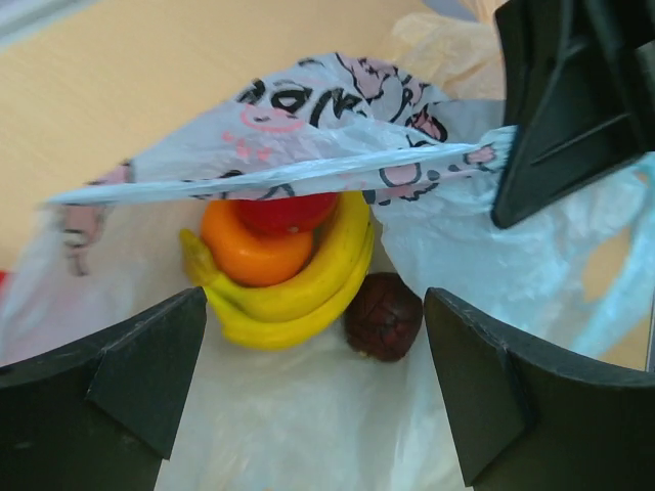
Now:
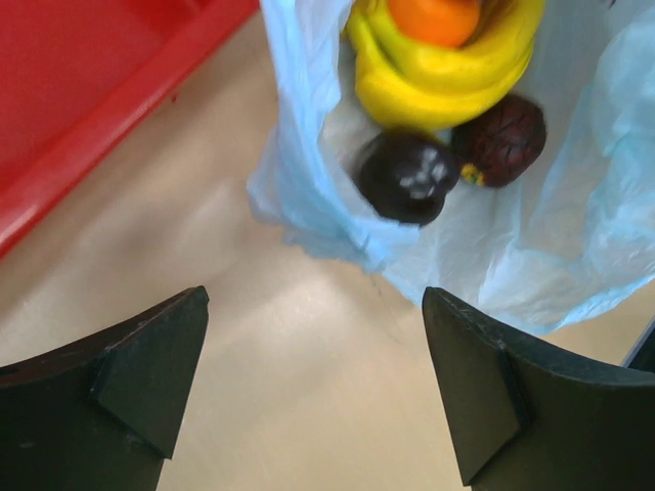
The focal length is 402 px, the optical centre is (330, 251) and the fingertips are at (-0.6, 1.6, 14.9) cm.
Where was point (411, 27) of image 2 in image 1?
[243, 278]
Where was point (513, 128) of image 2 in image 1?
[377, 311]
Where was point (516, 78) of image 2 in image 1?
[363, 270]
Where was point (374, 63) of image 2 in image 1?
[226, 319]
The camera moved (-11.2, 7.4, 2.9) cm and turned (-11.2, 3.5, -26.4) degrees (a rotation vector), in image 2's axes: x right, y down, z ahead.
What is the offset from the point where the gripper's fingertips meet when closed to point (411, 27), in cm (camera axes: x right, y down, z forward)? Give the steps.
Same point in image 1: (243, 278)
Lens distortion: small
With the camera's turn undone = (243, 278) rotated by (11.2, -3.5, 26.4) degrees = (231, 153)
Disparity in x = 231 - 411 = -180 px
Pixels from centre = 231 - 330 = -99 px
Depth = (focal length · move right - pixels from centre · move ahead) / disparity = (402 · (-11.2) - (-99) · 2.9) / (-180) = (-4502.4 - (-287.1)) / (-180) = -4215.3 / (-180) = 23.4 cm
Right of the camera ≈ 4.8 cm
Down from the camera ≈ -13.2 cm
Offset = (right, down, depth) - fingertips = (4.8, -13.2, 23.4) - (-0.6, 1.6, 14.9) = (5.4, -14.8, 8.5) cm
Would the fingertips close on that exact spot? no
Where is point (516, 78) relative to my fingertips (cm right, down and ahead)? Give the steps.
Same point in image 1: (363, 270)
Lens distortion: small
With the camera's turn undone = (363, 270) rotated by (11.2, -3.5, 26.4) degrees = (345, 201)
Disparity in x = 345 - 516 = -171 px
Pixels from centre = 345 - 330 = 15 px
Depth = (focal length · move right - pixels from centre · move ahead) / disparity = (402 · (-11.2) - 15 · 2.9) / (-171) = (-4502.4 - 43.5) / (-171) = -4545.9 / (-171) = 26.6 cm
Right of the camera ≈ 12.4 cm
Down from the camera ≈ -11.6 cm
Offset = (right, down, depth) - fingertips = (12.4, -11.6, 26.6) - (-0.6, 1.6, 14.9) = (13.0, -13.2, 11.7) cm
Would the fingertips close on that exact spot? no
